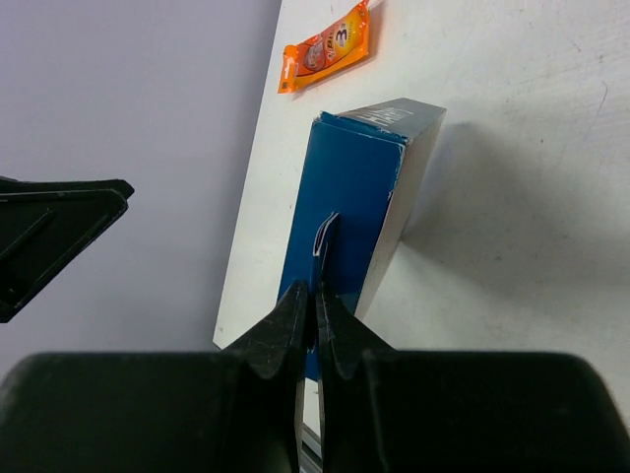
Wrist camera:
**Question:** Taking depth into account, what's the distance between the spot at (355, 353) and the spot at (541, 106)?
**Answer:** Measured point to point, the spot at (355, 353) and the spot at (541, 106) are 24.6 centimeters apart.

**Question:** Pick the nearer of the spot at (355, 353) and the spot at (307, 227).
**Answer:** Between the spot at (307, 227) and the spot at (355, 353), the nearer to the camera turns out to be the spot at (355, 353).

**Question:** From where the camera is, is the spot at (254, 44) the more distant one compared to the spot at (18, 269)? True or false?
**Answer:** True.

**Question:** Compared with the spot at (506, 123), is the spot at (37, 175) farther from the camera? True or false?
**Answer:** True.

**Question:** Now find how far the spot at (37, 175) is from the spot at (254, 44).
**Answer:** As the crow flies, the spot at (254, 44) to the spot at (37, 175) is 43.3 centimeters.

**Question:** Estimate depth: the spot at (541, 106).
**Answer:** From the lens, the spot at (541, 106) is about 24.9 centimeters away.

